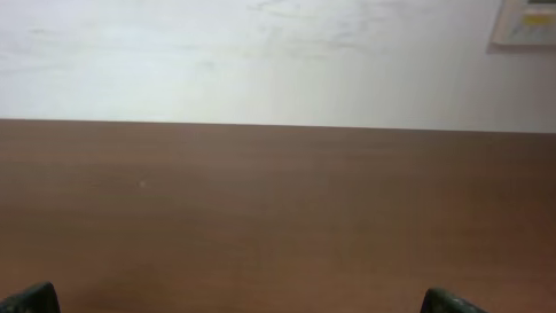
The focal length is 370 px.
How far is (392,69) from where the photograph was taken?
597 mm

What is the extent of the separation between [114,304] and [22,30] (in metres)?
0.485

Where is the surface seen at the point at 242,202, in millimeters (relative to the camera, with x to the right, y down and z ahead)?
(-42, 53, 429)

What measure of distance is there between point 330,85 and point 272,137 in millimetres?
124

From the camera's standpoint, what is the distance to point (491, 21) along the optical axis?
570mm

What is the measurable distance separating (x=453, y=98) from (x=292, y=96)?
0.832 ft

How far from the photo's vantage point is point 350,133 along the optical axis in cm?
61.9

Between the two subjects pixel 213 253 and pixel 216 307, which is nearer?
pixel 216 307

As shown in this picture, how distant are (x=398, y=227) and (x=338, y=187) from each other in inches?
3.58

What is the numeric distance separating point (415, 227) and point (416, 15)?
1.060 ft

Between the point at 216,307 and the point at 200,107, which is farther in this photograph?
the point at 200,107

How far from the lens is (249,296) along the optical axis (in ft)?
1.010

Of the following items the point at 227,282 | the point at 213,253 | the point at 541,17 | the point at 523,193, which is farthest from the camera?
the point at 541,17

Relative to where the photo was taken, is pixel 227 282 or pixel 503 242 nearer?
pixel 227 282

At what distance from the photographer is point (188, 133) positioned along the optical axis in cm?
59.1

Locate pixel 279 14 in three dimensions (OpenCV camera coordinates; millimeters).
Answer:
(0, -207, 553)

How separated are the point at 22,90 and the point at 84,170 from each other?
9.58 inches

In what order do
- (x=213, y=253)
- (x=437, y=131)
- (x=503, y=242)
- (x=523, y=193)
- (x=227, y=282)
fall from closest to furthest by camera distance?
(x=227, y=282) < (x=213, y=253) < (x=503, y=242) < (x=523, y=193) < (x=437, y=131)

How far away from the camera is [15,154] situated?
0.500 m

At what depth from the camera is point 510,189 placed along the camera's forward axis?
48.7 centimetres

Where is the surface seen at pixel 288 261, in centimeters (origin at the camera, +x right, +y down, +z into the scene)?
(0.9, 9.9, 34.7)

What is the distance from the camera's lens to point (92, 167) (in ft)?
1.572

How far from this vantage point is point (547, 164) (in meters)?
0.557
